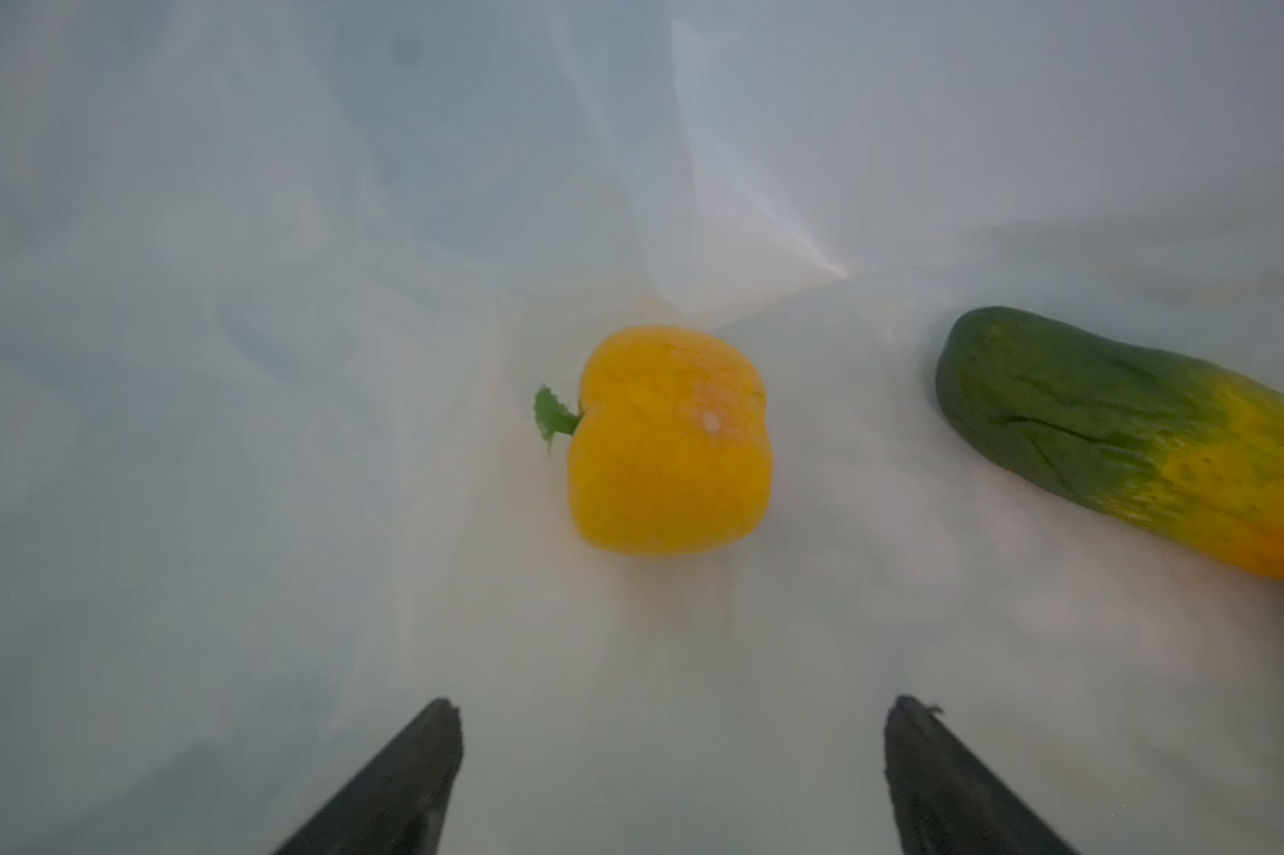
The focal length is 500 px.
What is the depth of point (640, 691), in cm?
16.7
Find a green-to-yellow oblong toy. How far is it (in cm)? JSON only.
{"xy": [1129, 444], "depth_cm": 15.1}
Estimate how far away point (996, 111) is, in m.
0.275
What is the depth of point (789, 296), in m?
0.235
